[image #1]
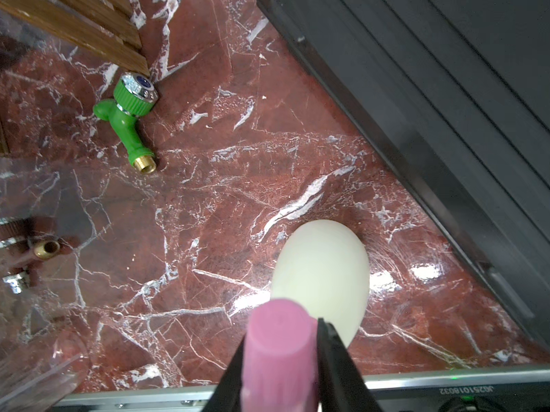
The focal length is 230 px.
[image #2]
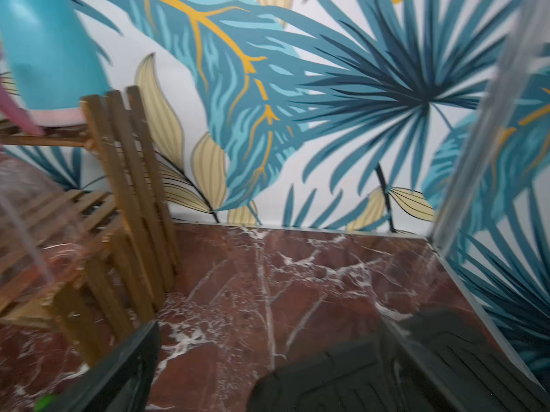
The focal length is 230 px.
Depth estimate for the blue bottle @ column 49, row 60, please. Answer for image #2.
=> 20.8 cm
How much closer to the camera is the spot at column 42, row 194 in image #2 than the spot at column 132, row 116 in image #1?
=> 8.4 cm
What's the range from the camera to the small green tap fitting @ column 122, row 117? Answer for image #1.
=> 28.4 cm
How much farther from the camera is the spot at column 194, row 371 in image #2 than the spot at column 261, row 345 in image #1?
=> 23.7 cm
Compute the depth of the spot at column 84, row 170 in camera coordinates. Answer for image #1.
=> 34.4 cm
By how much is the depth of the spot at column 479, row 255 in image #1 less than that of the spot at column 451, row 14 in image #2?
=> 23.4 cm
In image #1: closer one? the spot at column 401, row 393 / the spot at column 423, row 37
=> the spot at column 423, row 37
